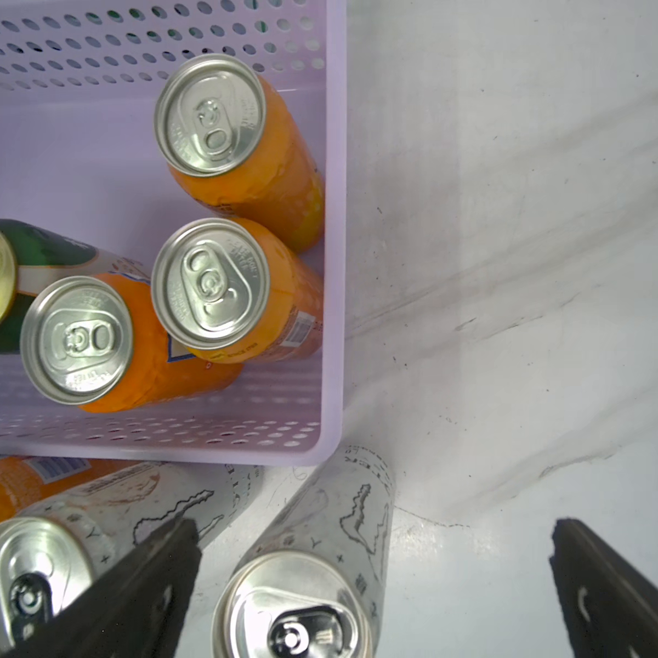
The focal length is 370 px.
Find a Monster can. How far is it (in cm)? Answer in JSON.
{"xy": [302, 597], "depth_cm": 12.2}
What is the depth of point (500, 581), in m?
0.250
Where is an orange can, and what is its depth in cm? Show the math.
Pixel: (230, 138)
Edge pixels: (200, 202), (289, 113)
Span in the image = sqrt((289 - 200)^2 + (202 - 113)^2) = 126 px
Actual span: about 5.8 cm
Depth = focal length * actual span / span in the image = 370 * 5.8 / 126 = 17.0 cm
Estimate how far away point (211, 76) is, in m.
0.169
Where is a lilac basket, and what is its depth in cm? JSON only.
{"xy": [10, 97], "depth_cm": 29.8}
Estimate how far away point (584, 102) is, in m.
0.265
